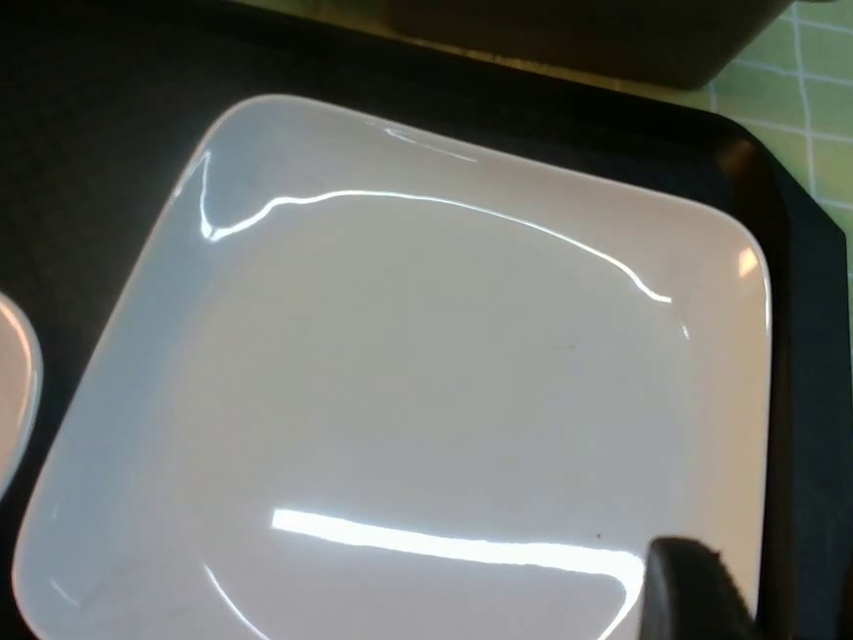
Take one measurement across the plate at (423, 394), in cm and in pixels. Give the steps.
True span ≈ 24.7 cm
Opposite edges: (91, 362), (760, 541)
Span in pixels = √((760 − 91)² + (541 − 362)²) = 693 px
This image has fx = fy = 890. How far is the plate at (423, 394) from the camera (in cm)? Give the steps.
Depth = focal length × true span / span in pixels = 890 × 24.7 / 693 = 31.7 cm
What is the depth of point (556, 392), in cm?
34.8
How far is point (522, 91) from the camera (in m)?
0.410
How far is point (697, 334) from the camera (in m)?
0.366
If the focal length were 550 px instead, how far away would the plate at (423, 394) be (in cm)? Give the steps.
Depth = focal length × true span / span in pixels = 550 × 24.7 / 693 = 19.6 cm
